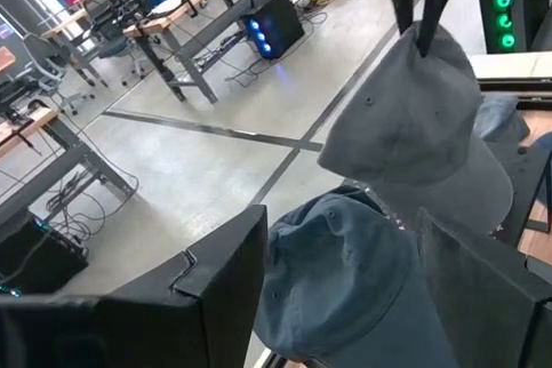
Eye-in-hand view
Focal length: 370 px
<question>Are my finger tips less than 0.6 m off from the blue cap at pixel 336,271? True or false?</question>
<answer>True.</answer>
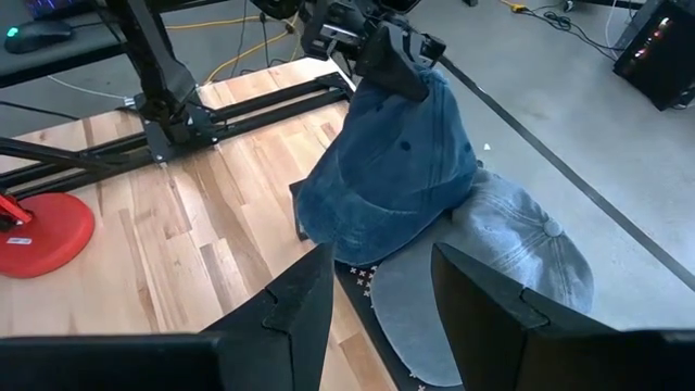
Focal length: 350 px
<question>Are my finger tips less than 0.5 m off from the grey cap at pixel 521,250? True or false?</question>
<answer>True.</answer>
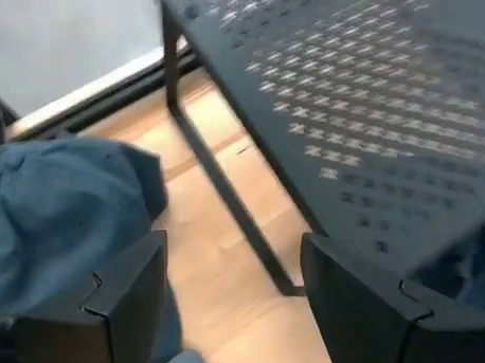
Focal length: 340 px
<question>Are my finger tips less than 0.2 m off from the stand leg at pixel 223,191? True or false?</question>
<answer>False.</answer>
